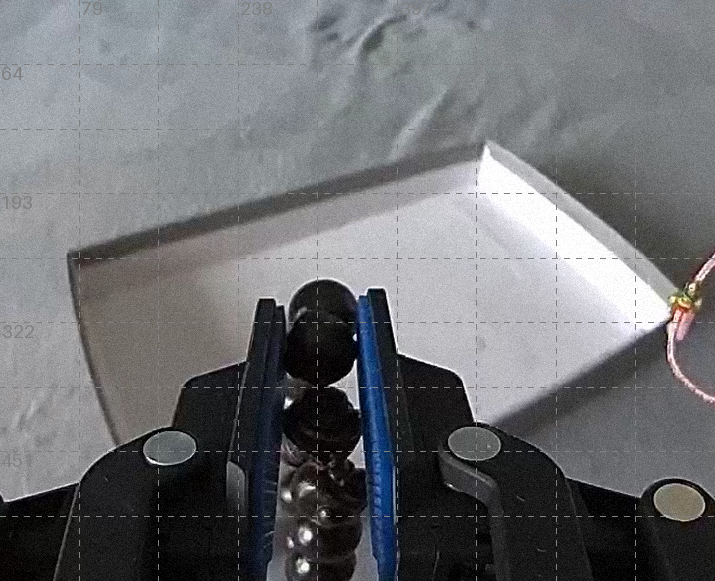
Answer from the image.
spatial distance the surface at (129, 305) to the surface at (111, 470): 310 mm
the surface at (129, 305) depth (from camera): 367 mm
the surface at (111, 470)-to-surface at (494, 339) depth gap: 293 mm
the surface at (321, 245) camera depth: 417 mm
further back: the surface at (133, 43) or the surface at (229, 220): the surface at (133, 43)
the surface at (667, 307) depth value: 350 mm
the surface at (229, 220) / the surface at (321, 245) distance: 62 mm
